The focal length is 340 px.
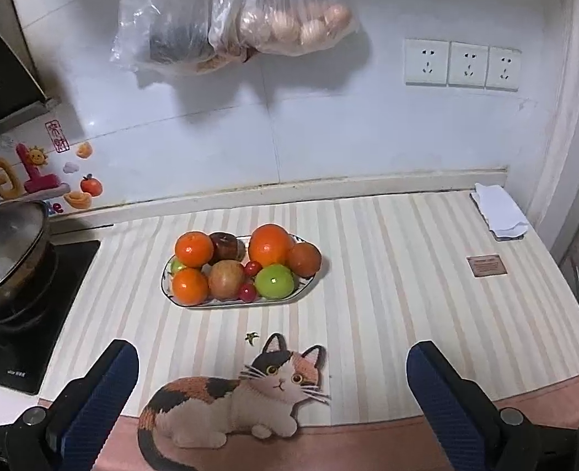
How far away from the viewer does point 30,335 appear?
524 millimetres

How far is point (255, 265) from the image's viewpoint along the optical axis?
0.534m

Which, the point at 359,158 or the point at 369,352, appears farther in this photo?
the point at 359,158

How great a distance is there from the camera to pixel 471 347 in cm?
44.2

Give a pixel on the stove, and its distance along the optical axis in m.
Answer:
(14,359), 0.480 m

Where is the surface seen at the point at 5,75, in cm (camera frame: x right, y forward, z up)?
(-49.9, 39.7, 29.4)

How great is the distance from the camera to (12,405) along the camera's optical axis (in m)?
0.410

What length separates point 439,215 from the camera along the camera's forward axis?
0.662 meters

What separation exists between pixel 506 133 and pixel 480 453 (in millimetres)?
766

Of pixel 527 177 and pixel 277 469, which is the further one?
pixel 527 177

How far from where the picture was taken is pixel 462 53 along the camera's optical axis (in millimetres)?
513

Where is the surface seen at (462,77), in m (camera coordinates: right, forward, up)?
(0.336, 0.547, 0.305)

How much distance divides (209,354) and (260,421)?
13.6cm

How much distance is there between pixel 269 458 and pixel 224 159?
550 millimetres

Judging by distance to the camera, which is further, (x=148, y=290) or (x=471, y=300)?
(x=148, y=290)

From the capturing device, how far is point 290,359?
0.470 m

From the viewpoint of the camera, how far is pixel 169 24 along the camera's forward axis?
0.387 meters

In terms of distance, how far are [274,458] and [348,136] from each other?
1.870ft
